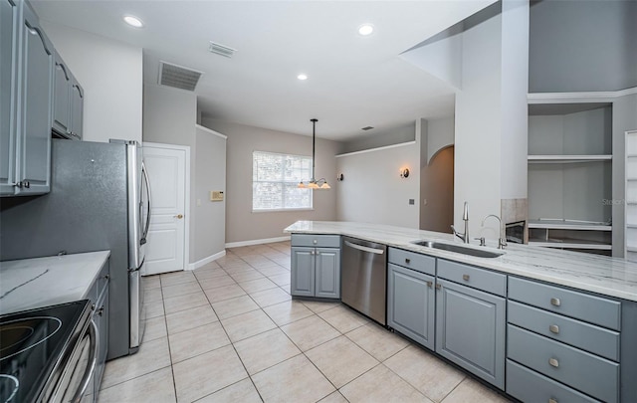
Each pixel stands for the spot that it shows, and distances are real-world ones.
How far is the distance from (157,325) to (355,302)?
2.10m

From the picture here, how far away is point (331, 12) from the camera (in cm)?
224

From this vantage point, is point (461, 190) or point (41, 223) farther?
point (461, 190)

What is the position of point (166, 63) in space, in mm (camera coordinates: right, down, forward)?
(-1961, -1787, 3172)

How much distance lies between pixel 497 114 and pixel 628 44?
234 centimetres

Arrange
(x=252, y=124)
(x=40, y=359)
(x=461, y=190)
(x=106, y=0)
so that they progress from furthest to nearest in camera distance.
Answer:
(x=252, y=124) > (x=461, y=190) > (x=106, y=0) > (x=40, y=359)

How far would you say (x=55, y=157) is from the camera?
70.2 inches

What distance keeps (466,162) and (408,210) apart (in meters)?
2.50

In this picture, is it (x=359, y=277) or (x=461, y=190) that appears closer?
(x=359, y=277)

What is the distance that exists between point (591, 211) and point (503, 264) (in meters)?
3.43

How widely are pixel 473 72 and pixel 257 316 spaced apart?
422cm

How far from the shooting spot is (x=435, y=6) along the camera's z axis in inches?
84.9

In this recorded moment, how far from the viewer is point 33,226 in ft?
5.68

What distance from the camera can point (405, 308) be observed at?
2258 millimetres

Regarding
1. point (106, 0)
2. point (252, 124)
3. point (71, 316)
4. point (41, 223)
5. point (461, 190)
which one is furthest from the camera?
point (252, 124)

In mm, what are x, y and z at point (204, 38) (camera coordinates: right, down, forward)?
(-1228, -1759, 2646)

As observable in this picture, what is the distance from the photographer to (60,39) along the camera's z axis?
2484mm

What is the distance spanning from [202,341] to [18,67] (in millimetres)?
2284

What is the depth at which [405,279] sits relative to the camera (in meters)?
2.26

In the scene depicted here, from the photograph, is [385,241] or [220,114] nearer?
[385,241]

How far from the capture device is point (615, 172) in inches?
127

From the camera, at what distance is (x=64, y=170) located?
181 centimetres

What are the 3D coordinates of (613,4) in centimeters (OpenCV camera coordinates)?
(424, -283, 353)
